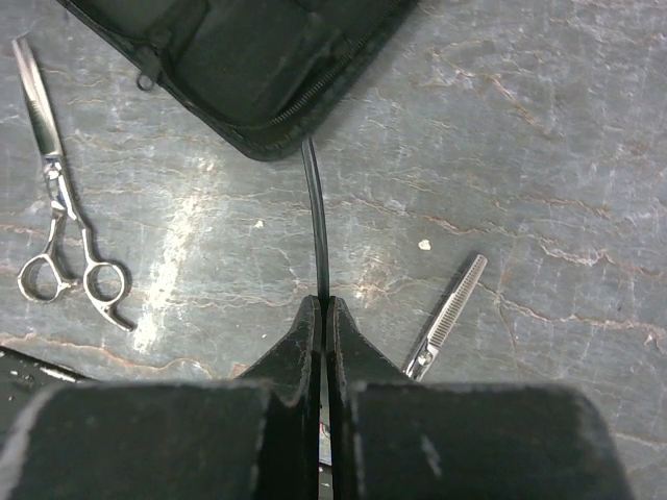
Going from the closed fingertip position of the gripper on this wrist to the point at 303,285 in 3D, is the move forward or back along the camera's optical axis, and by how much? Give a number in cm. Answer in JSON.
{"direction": "forward", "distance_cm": 9.3}

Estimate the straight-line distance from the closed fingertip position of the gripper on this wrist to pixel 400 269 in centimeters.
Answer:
10.5

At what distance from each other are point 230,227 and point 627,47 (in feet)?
0.84

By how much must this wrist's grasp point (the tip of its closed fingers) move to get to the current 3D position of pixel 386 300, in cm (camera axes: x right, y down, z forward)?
(3.5, 0.9, 9.6)

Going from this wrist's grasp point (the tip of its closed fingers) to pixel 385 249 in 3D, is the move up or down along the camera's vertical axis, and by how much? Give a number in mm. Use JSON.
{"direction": "up", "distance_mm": 22}

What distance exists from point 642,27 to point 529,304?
0.17 m

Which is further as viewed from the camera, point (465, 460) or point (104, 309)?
point (104, 309)

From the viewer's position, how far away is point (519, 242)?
245 mm

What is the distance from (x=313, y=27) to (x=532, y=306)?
0.677ft

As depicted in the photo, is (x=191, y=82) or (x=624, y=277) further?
(x=624, y=277)

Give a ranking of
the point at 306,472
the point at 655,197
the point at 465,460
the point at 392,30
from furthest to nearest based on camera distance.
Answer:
the point at 655,197, the point at 392,30, the point at 306,472, the point at 465,460

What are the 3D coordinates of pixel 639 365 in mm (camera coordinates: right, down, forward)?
(196, 73, 257)

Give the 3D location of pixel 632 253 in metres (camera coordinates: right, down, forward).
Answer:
(0.186, 0.002, 0.249)

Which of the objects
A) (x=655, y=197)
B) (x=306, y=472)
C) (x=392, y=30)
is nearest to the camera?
(x=306, y=472)

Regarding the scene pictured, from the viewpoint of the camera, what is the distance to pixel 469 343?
0.821ft

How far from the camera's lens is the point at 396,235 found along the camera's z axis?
242 mm

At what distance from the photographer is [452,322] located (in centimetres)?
24.4

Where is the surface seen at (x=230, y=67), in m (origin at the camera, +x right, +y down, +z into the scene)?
(-0.056, -0.102, 0.224)

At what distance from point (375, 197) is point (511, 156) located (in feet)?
0.28

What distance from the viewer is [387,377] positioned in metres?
0.08

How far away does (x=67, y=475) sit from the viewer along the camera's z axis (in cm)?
3.0

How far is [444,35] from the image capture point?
0.23 meters

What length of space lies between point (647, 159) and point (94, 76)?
12.86 inches

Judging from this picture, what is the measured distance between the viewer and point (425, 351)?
0.812 ft

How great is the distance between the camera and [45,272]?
0.23 meters
